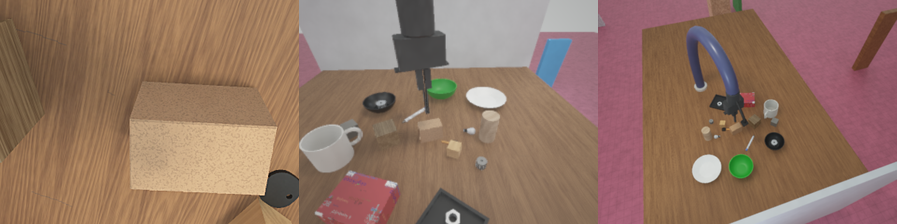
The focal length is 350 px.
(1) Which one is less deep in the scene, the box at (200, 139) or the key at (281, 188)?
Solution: the box
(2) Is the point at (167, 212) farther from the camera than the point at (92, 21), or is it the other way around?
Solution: the point at (167, 212)
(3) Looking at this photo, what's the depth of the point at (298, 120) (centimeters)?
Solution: 20.0 centimeters
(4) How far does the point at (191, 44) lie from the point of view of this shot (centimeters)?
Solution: 18.8 centimeters
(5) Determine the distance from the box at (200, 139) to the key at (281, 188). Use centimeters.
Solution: 9.5 centimeters
